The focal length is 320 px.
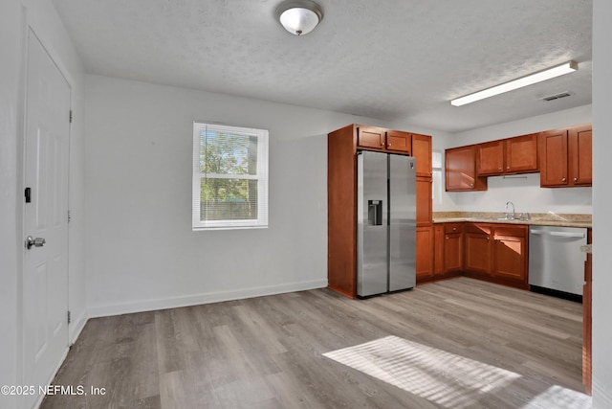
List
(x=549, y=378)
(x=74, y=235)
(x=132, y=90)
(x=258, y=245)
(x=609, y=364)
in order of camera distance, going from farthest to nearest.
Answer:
(x=258, y=245), (x=132, y=90), (x=74, y=235), (x=549, y=378), (x=609, y=364)

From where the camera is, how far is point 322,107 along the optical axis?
445cm

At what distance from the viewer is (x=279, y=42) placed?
2.69 m

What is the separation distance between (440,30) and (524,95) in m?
2.17

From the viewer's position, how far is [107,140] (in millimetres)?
3318

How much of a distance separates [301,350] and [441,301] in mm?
2124

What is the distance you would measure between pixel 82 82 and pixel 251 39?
184 cm

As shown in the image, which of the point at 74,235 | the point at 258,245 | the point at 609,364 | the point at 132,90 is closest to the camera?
the point at 609,364

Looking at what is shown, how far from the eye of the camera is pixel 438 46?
2.73 meters

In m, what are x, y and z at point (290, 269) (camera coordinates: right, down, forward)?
(-0.21, 0.88, 4.25)

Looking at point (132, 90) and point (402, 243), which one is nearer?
point (132, 90)

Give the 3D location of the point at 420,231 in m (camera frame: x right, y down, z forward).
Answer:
(1.67, 0.39, 4.62)

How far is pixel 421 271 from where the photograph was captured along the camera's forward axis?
182 inches

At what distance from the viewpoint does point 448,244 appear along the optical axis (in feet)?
16.2

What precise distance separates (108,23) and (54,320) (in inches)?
86.9

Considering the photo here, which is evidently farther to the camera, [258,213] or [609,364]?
[258,213]

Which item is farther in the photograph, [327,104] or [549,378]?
[327,104]

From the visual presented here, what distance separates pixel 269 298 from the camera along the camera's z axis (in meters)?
3.95

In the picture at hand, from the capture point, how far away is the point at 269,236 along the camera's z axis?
4.11 metres

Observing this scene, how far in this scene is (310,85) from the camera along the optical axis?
3.63 metres

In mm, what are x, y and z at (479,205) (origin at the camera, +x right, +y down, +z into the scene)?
(3070, 17, 5574)

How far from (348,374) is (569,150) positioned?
13.6 ft

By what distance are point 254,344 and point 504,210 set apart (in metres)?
4.62
